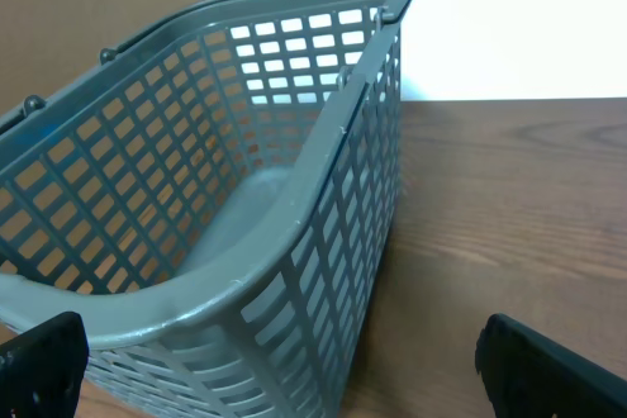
viewer distance to the grey basket near x=193, y=177 ... 50.6 cm
the grey basket near x=193, y=177 side-to-side offset ... left: 10.5 cm
